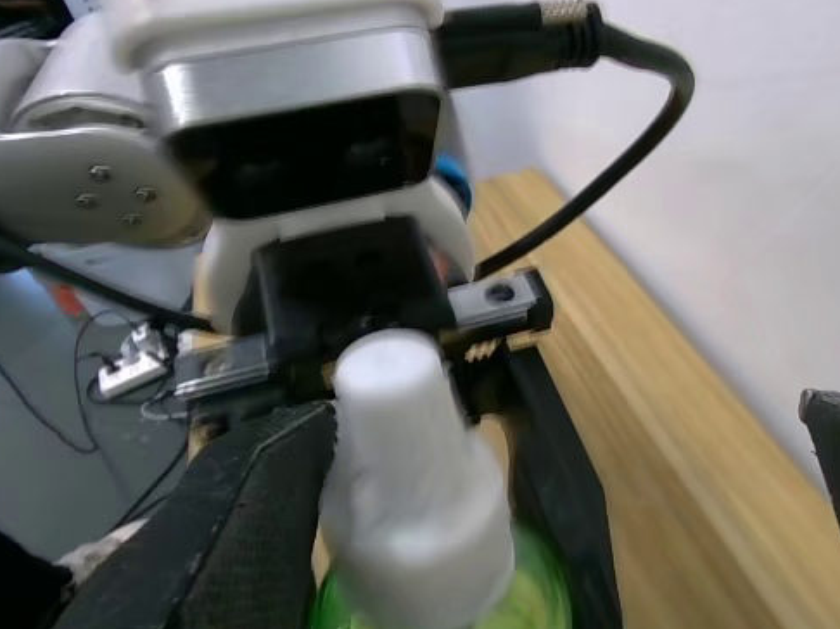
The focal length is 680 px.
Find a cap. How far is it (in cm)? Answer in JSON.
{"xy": [407, 453], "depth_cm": 8.8}
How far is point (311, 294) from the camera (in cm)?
12.9
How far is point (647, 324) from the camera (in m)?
0.424
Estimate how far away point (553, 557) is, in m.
0.121
